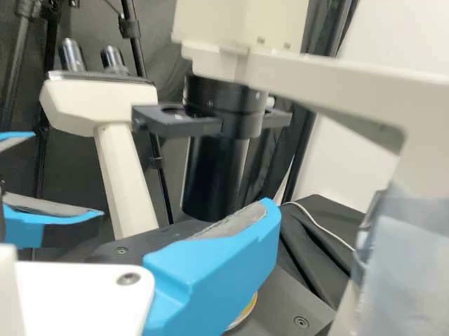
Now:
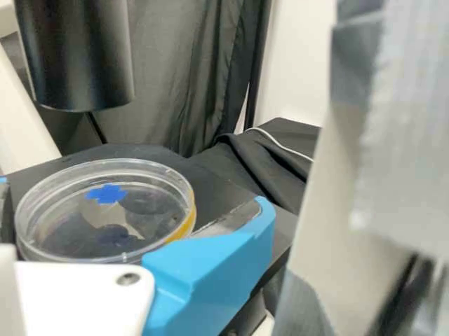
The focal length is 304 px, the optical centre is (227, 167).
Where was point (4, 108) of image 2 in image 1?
[126, 185]
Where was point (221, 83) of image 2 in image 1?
[267, 155]
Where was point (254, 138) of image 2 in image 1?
[292, 213]
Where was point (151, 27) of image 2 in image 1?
hidden
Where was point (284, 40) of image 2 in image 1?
[328, 129]
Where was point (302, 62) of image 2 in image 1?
[343, 149]
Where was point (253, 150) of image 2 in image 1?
[291, 224]
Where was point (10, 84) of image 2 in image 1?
[132, 168]
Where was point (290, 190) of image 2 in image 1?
[322, 269]
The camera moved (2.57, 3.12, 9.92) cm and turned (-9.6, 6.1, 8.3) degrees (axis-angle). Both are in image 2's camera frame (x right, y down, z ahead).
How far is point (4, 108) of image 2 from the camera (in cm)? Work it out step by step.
Same point in image 1: (126, 185)
Lens distortion: small
With the camera's turn undone = (126, 185) rotated by (9.6, -6.1, -8.3) degrees = (89, 151)
Disparity in x = 89 - 4 = 85 px
Pixels from centre = 89 - 227 = -138 px
Depth = (focal length × move right - pixels from centre × move ahead) / disparity = (304 × 2.57 - (-138) × 9.92) / 85 = (781.28 - (-1368.96)) / 85 = 2150.24 / 85 = 25.3 cm
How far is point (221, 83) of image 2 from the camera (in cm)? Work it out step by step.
Same point in image 1: (267, 155)
Lens distortion: small
With the camera's turn undone = (267, 155) rotated by (9.6, -6.1, -8.3) degrees = (229, 100)
Disparity in y = 100 - 83 = 17 px
Pixels from centre = 100 - 167 = -67 px
Depth = (focal length × move down - pixels from centre × move ahead) / disparity = (304 × 3.12 - (-67) × 9.92) / 17 = (948.48 - (-664.64)) / 17 = 1613.12 / 17 = 94.9 cm
